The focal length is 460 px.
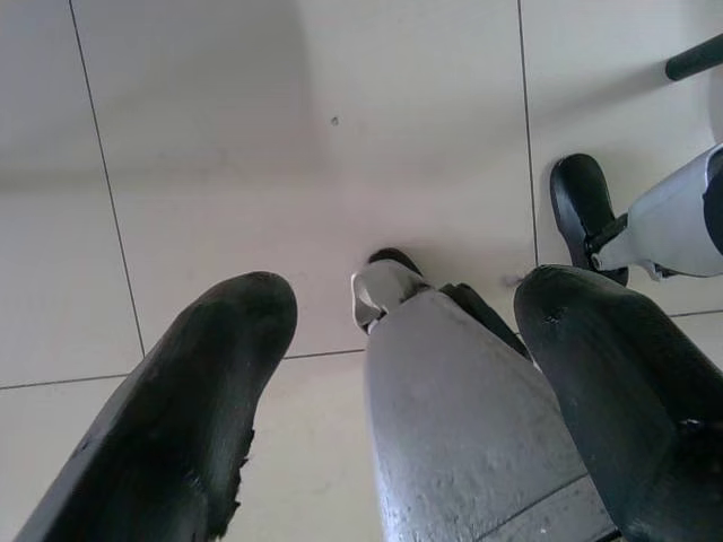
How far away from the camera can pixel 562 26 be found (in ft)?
1.951

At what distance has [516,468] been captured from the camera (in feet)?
0.366

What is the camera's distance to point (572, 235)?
624 mm

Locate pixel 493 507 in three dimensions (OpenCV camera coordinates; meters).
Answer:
(0.030, 0.055, 0.106)

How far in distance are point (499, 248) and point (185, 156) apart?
1.493ft

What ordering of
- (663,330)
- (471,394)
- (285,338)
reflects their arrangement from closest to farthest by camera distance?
(663,330) < (285,338) < (471,394)

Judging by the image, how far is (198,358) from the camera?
6.6 cm

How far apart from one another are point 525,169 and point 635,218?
177mm

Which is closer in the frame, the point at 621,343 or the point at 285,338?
the point at 621,343

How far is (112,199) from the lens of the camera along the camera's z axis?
64.9 centimetres

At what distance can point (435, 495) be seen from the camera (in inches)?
4.62

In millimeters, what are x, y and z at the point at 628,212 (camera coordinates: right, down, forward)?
(295, -63, 511)

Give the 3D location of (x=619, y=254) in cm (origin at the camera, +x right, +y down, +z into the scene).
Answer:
(31.4, -1.8, 56.3)

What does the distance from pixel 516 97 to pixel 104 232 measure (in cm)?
60.1

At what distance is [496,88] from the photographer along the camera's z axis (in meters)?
0.604

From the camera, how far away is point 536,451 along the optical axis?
0.371 ft

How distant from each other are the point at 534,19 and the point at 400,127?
0.221 meters

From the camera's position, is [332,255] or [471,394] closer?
[471,394]

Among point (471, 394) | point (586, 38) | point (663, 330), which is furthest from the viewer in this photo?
point (586, 38)

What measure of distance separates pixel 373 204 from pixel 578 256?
0.293 m

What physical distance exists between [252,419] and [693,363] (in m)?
0.069

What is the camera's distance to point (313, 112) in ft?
2.026

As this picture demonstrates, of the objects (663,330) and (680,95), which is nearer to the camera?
(663,330)
